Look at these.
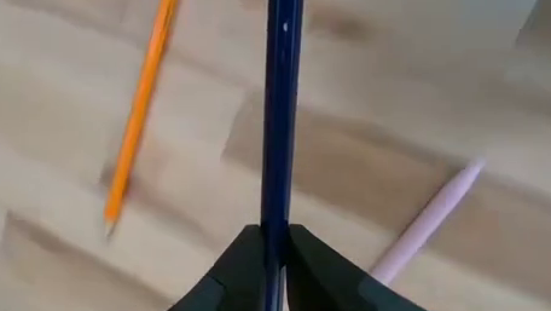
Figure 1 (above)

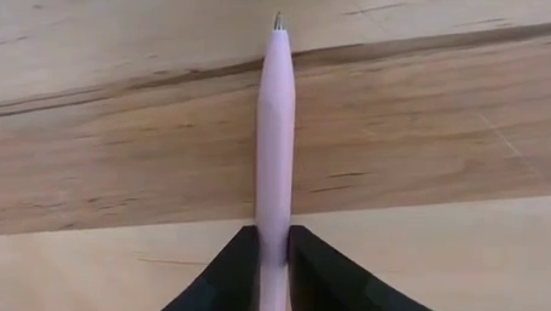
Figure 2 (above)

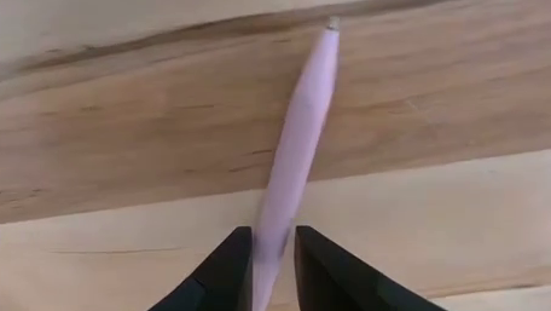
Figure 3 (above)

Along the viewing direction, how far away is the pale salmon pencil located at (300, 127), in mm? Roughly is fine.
99mm
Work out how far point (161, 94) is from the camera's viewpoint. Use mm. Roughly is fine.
92mm
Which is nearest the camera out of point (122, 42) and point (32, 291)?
Point (122, 42)
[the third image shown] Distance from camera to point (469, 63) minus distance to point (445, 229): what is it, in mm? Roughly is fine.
-22mm
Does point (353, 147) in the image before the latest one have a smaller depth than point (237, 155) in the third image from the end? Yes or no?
Yes
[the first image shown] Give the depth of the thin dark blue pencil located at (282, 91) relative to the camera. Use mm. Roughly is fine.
92mm
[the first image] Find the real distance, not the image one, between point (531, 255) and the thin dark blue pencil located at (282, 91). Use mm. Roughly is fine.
162mm
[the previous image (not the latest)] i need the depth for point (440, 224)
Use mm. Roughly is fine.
113mm
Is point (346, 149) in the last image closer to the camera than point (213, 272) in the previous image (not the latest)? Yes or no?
No
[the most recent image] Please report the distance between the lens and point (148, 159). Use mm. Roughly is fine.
99mm
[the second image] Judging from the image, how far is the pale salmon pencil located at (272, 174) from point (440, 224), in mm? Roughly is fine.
50mm
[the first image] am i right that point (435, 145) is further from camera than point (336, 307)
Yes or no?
Yes
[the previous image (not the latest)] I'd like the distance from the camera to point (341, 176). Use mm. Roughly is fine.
107mm
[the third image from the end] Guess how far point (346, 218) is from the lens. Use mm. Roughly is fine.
200mm
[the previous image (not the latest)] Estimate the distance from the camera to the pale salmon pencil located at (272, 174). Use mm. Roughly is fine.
103mm
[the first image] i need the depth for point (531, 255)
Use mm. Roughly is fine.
188mm
